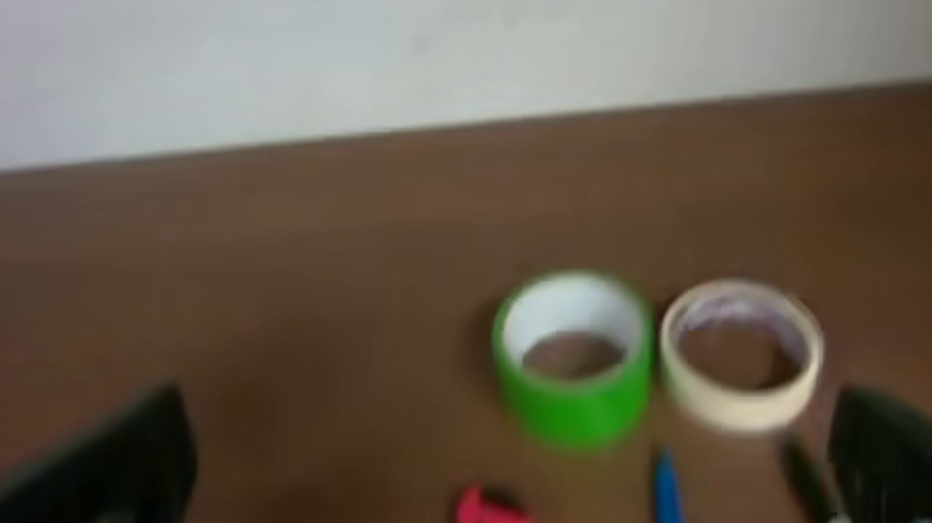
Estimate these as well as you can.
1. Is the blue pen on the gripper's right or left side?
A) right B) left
A) right
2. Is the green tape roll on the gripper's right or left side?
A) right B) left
A) right
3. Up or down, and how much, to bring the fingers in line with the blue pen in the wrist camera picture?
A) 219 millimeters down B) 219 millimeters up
A) 219 millimeters down
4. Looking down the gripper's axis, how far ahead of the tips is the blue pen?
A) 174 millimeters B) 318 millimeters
A) 174 millimeters
